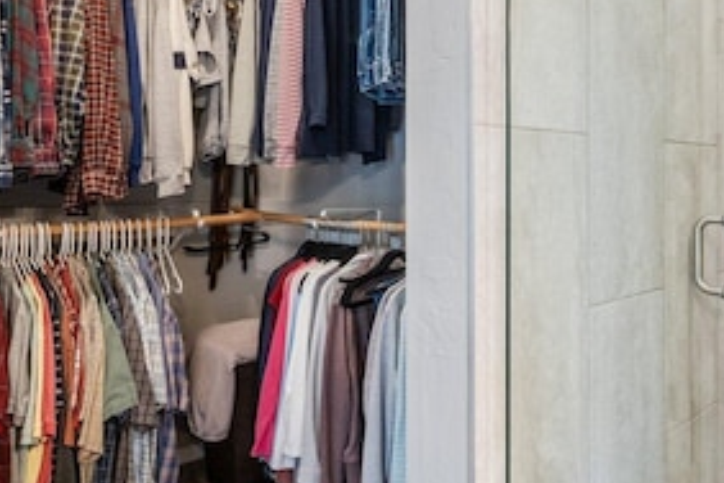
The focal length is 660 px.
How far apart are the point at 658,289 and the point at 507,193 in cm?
44

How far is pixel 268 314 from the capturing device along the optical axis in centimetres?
201

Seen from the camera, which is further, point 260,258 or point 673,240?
point 260,258

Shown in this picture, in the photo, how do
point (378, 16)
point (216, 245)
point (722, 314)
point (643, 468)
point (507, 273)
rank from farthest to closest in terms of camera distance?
point (216, 245) > point (378, 16) > point (722, 314) > point (643, 468) > point (507, 273)

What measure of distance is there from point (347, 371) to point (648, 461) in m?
0.79

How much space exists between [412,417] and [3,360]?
1270 millimetres

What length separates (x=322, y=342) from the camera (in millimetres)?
1792

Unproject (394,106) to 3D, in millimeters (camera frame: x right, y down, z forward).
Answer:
(108, -422, 1992)

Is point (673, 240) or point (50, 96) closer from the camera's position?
point (673, 240)

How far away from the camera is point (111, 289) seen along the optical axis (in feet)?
6.92

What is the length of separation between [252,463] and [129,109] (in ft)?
4.25

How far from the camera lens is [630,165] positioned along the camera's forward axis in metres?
1.08

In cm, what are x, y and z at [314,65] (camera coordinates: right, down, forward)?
(-13, -52, 191)

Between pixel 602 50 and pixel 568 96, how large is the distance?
115 mm

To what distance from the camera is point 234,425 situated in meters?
2.33

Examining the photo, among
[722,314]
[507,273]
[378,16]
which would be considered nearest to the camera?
[507,273]

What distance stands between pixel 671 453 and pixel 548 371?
0.46m

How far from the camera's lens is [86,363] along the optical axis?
1946 mm

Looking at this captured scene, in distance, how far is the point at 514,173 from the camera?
92cm

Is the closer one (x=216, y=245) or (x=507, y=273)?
(x=507, y=273)

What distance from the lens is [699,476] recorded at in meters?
1.36

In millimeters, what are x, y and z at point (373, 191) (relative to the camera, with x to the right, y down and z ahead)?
(54, -191, 2386)

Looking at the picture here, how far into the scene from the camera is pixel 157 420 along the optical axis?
2.14 m
